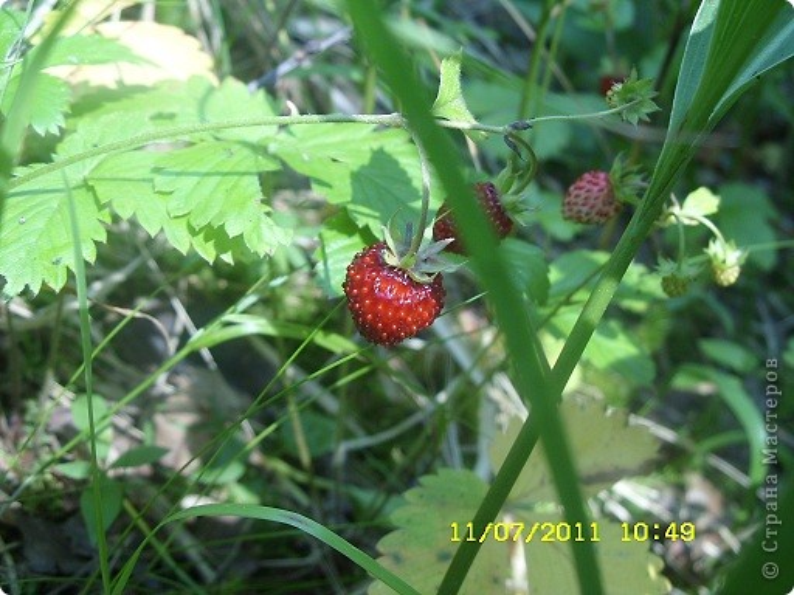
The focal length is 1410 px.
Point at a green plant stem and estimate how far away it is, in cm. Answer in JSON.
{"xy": [279, 123], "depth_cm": 18.6}
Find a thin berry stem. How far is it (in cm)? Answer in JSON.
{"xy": [424, 199], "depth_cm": 19.0}
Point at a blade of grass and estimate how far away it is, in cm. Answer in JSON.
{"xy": [89, 386], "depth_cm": 18.5}
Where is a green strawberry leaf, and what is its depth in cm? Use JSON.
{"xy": [588, 447], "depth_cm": 25.7}
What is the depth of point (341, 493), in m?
0.294
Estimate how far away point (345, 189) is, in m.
0.229
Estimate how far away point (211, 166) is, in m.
0.223
